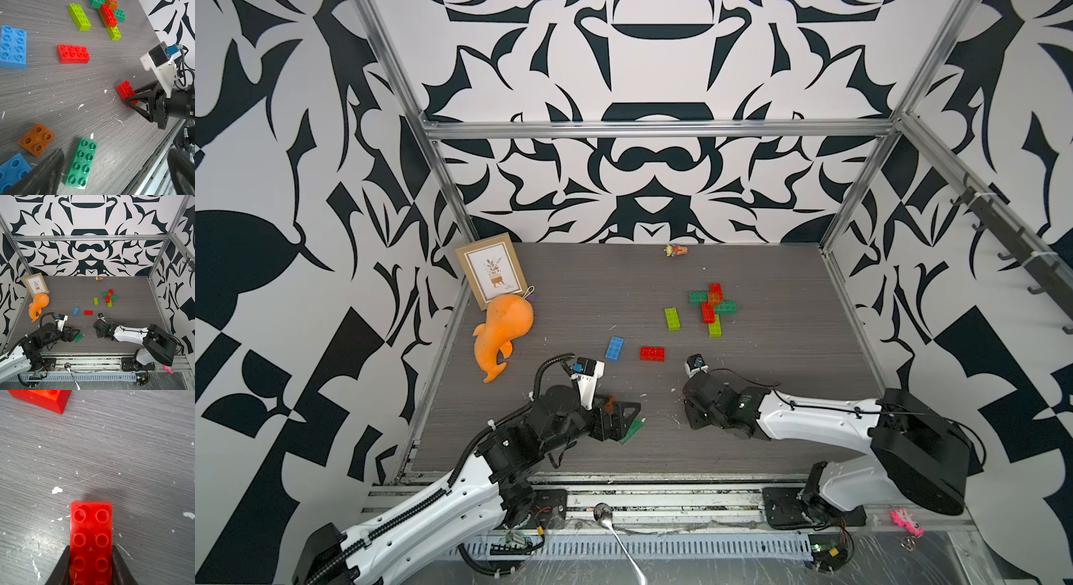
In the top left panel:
How far should the end effector advance along its axis to be level with the green brick near (80, 162)?
4.5 centimetres.

quick check: the green brick near (80, 162) left or right of the tool tip
Left.

If the gripper moves 6.3 centimetres in the direction it points, is it still short of the small orange brick near (37, 139), or not? (Y/N)
N.

L/R offset to the small orange brick near (37, 139) from the tips?
10.6 centimetres left.

